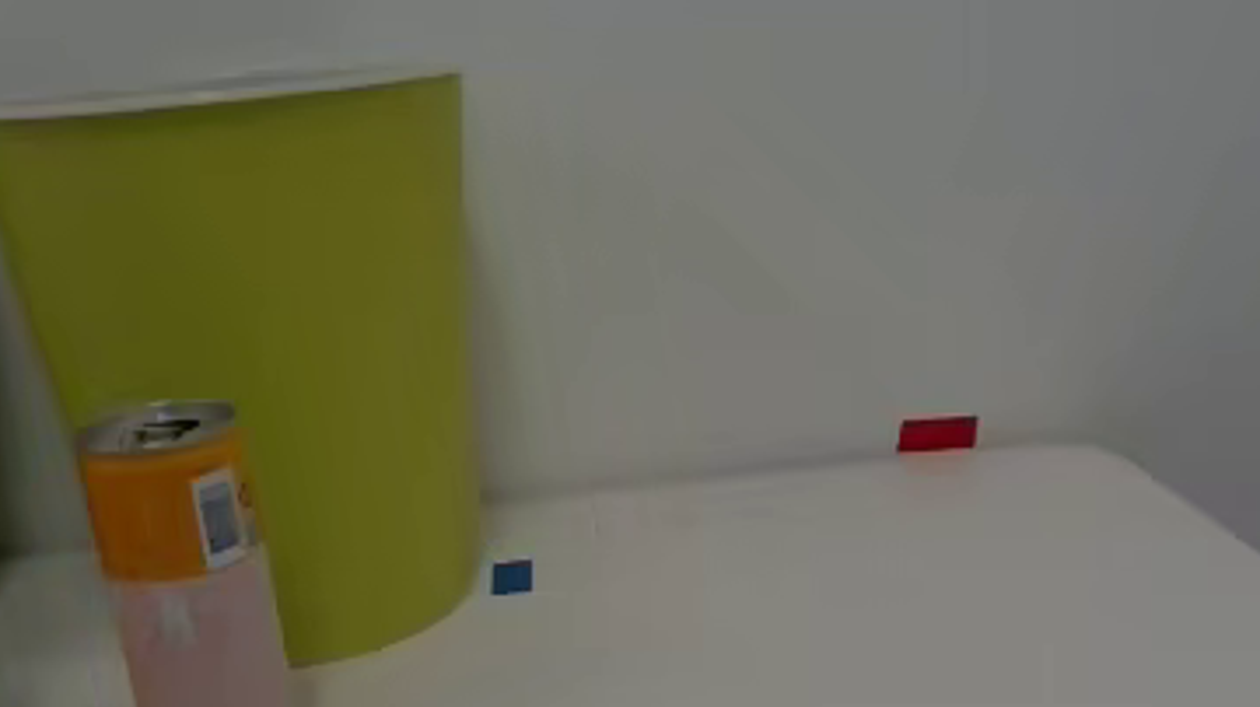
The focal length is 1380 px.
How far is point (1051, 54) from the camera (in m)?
0.681
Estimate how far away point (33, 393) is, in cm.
69.9
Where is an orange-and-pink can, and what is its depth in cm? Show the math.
Pixel: (190, 600)
Edges: (117, 624), (270, 588)
Apparent size = sqrt((270 - 117)^2 + (624 - 588)^2) = 157 px
Actual size ≈ 5.0 cm
Depth = focal length * actual size / apparent size = 1380 * 5.0 / 157 = 43.9 cm
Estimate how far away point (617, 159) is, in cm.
68.3
